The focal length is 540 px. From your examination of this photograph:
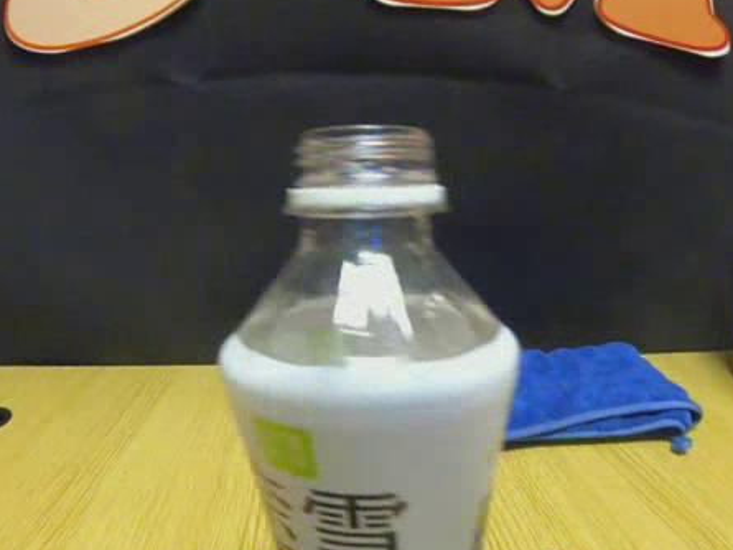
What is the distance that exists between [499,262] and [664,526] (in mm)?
280

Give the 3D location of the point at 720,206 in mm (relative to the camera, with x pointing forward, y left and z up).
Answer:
(421, -340, 90)

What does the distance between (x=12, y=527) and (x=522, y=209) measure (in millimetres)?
470

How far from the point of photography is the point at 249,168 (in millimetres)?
421

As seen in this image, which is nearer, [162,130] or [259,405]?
[259,405]

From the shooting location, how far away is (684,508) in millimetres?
250

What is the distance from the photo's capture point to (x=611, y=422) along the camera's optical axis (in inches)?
13.65

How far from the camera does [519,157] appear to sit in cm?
41.4

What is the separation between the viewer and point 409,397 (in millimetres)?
76

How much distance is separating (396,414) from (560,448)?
31.8 cm

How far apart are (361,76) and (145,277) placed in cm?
27.2

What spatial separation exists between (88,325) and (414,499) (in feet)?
1.577

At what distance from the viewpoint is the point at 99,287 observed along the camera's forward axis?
452mm

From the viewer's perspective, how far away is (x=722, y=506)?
245 millimetres

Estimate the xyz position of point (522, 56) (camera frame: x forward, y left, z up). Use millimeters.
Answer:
(387, -124, 211)

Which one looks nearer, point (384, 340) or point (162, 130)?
point (384, 340)

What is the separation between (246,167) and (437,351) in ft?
1.235

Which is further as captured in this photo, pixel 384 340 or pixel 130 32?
pixel 130 32

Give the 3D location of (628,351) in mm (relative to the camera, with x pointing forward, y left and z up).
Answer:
(452, -252, -78)

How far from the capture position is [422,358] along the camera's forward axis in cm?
7.9

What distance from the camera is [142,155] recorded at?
1.367ft
